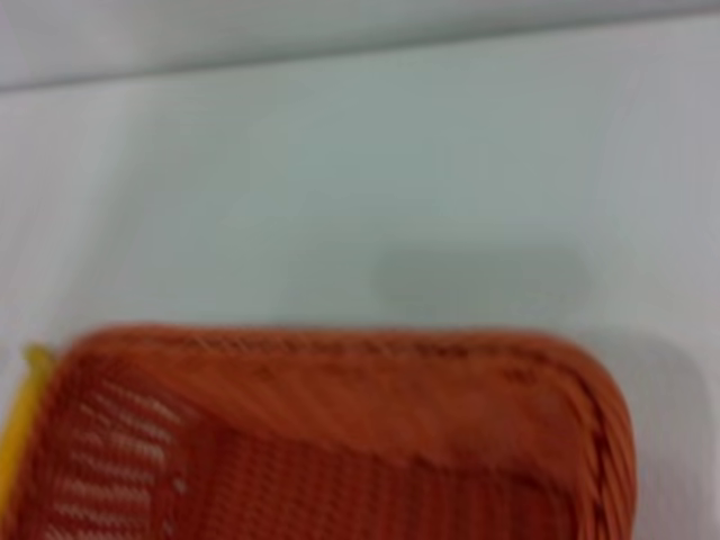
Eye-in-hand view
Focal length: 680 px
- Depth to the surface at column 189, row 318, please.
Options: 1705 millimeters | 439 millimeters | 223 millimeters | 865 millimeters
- 439 millimeters
